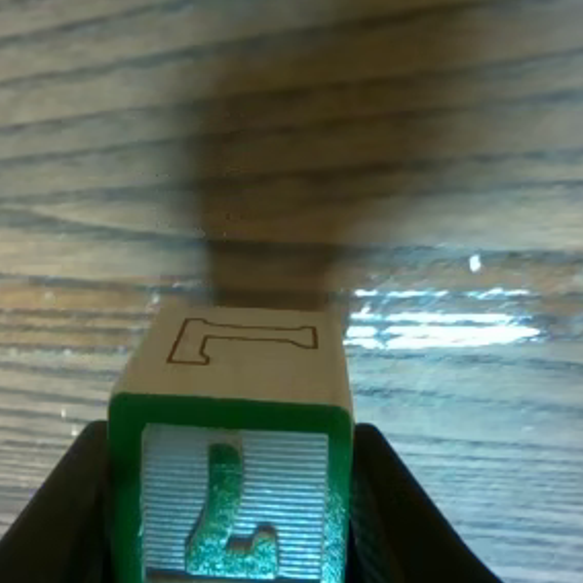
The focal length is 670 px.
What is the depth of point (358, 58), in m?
0.102
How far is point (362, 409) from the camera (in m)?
0.130
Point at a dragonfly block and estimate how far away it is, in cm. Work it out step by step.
Pixel: (228, 405)
Edge pixels: (111, 446), (350, 446)
Span in the image = 350 - 111 = 239 px
Real span ~ 2.8 cm
Distance from the camera = focal length * real span / span in the image = 670 * 2.8 / 239 = 7.8 cm
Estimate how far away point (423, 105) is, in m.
0.103
